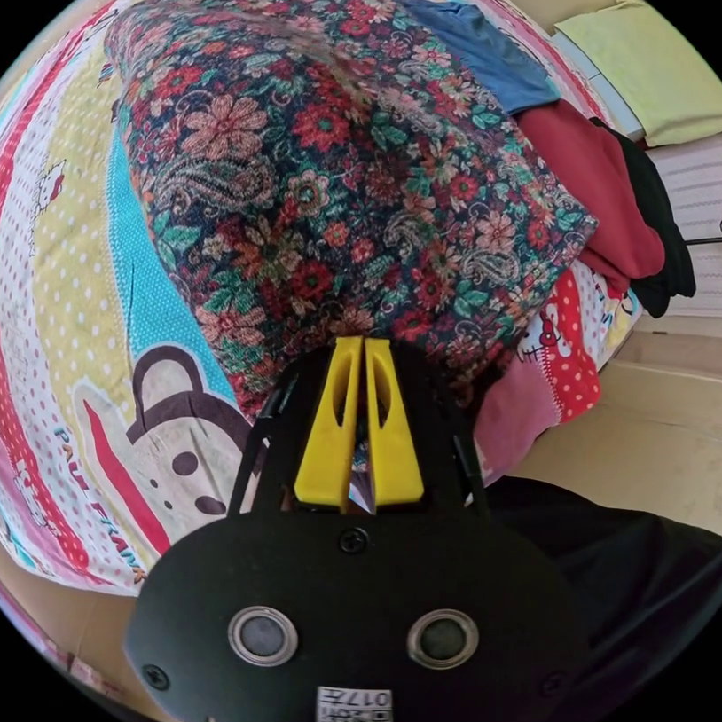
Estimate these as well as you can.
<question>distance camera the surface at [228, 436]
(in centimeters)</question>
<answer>Its depth is about 14.2 cm.</answer>
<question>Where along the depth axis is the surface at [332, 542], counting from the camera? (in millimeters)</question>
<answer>Approximately 48 mm.</answer>
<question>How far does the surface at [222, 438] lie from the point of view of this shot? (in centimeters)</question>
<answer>About 14.1 cm.</answer>
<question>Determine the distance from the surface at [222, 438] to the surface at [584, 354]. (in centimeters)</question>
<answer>Just about 33.4 cm.</answer>
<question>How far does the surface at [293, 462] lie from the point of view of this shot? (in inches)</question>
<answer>Roughly 2.7 in from the viewpoint.</answer>
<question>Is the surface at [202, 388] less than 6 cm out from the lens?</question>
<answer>no</answer>
